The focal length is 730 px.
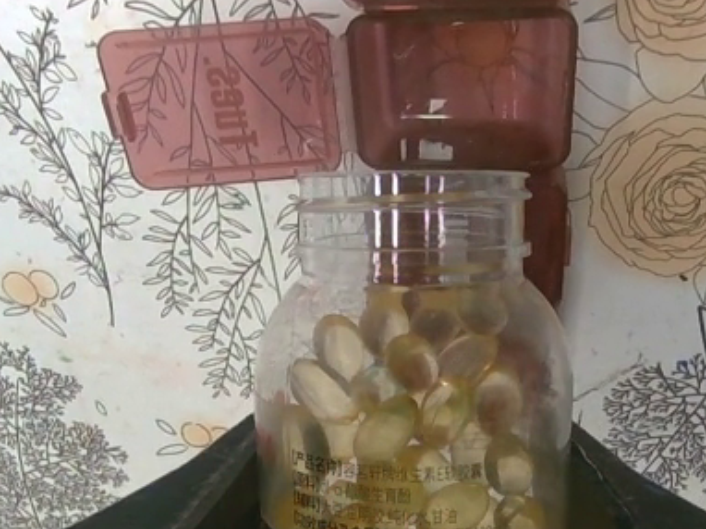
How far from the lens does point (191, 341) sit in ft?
0.64

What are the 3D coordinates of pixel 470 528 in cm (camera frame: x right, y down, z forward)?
(1.6, 3.7, 9.7)

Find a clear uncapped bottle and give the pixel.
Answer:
(411, 479)

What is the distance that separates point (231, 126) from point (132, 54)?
0.02m

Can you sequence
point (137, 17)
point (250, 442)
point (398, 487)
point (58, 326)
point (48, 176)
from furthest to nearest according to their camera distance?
point (58, 326), point (48, 176), point (137, 17), point (250, 442), point (398, 487)

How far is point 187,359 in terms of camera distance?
0.20 metres

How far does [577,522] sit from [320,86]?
0.08 metres

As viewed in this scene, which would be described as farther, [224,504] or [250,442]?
[250,442]

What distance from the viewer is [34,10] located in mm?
159

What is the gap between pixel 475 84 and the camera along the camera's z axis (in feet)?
0.41

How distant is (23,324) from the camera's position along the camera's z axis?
0.20 meters

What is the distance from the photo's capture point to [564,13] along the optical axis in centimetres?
11.8

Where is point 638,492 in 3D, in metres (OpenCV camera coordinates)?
(0.038, 0.030, 0.091)

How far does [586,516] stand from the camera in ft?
0.33

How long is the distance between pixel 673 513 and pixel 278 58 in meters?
0.10

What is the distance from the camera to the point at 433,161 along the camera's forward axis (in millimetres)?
133

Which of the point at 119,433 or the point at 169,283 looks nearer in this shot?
the point at 169,283

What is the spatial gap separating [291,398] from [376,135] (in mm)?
53
